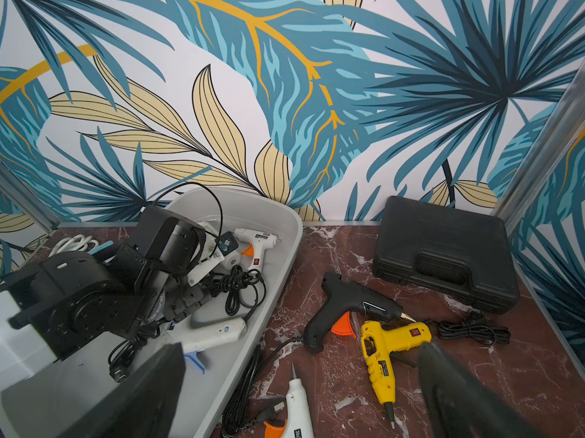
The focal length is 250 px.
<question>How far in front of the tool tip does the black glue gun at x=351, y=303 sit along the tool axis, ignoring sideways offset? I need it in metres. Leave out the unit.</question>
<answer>0.272</answer>
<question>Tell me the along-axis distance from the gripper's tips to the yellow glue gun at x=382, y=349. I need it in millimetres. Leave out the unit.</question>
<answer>203</answer>
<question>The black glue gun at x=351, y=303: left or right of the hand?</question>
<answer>right</answer>
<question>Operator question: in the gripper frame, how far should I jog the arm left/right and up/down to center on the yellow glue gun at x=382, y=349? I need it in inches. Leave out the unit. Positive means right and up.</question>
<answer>(+5.3, -10.6)</answer>
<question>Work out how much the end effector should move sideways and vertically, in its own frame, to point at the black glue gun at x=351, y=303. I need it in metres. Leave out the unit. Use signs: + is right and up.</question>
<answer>(+0.094, -0.244)</answer>
